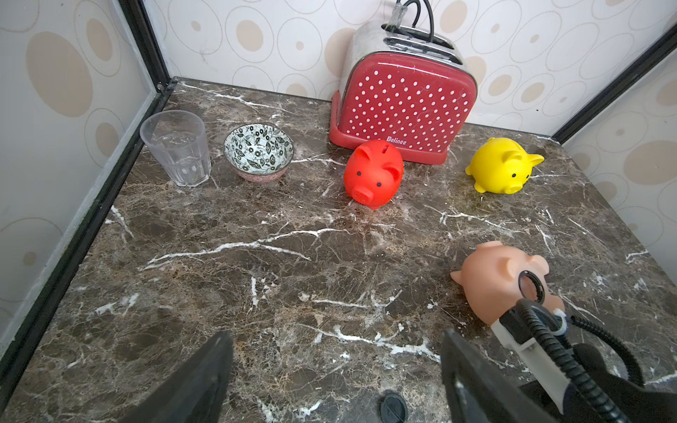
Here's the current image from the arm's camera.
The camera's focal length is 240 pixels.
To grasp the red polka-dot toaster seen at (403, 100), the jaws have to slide right.
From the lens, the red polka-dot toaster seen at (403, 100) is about 44.0cm away.
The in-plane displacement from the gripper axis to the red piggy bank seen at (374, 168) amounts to 6.5cm to the right and 2.7cm down.
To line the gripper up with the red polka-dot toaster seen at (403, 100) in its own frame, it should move 12.7cm to the right and 6.1cm up.
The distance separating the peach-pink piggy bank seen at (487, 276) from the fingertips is 32.3cm.
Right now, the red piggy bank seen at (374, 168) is 31.8cm from the gripper tips.
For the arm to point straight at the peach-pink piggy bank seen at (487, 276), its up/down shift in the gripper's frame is 14.0cm down.
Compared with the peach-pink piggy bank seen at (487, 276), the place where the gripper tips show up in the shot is lower.
